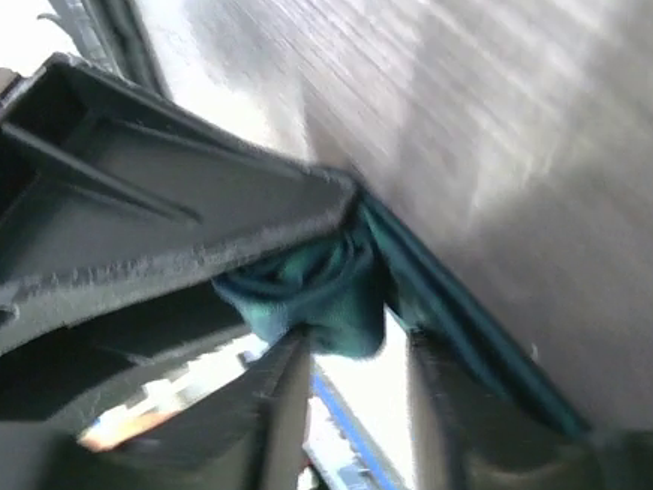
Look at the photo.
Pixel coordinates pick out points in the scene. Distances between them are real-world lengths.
The Euclidean distance from the spot at pixel (554,146) to the spot at pixel (150,250) measures 93 millimeters.
Of the spot at pixel (448,83) and the spot at pixel (27,119), the camera is closer to the spot at pixel (448,83).
Between the spot at pixel (150,250) and the spot at pixel (554,146), the one lying at greater depth is the spot at pixel (150,250).
Relative to the spot at pixel (36,457), the spot at pixel (601,306) is further back by 50 millimeters.
The scene depth at the spot at pixel (21,415) is 161 millimeters.
Taking depth into account, the spot at pixel (36,457) and the spot at pixel (27,119) are 131 millimeters apart.
